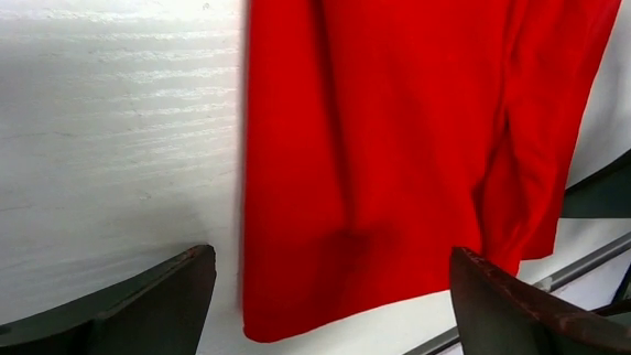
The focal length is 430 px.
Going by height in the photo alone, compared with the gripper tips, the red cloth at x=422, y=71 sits higher.
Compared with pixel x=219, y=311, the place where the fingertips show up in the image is higher.
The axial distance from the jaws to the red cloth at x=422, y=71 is 6 cm.
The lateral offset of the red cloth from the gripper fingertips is 3 cm to the right.
